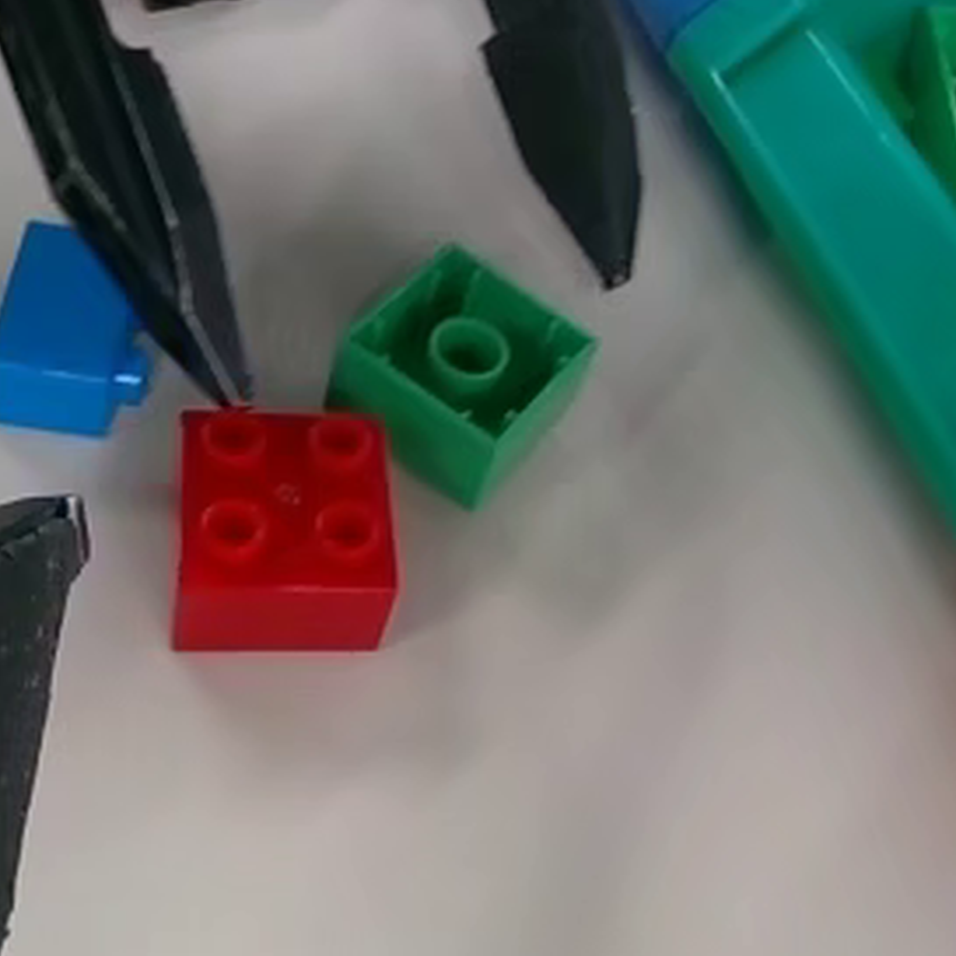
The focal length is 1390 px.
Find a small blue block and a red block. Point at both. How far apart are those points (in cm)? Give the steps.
Small blue block: at (64, 365), depth ~ 20.8 cm
Red block: at (288, 565), depth ~ 19.5 cm
Difference in the image plane ~ 4.6 cm
Depth difference = 20.8 - 19.5 = 1.3 cm
Distance = sqrt(difference in the image plane**2 + depth difference**2) = sqrt(4.6**2 + 1.3**2) = 4.8 cm
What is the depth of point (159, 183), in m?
0.191
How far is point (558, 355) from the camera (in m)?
0.231
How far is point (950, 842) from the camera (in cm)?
21.1
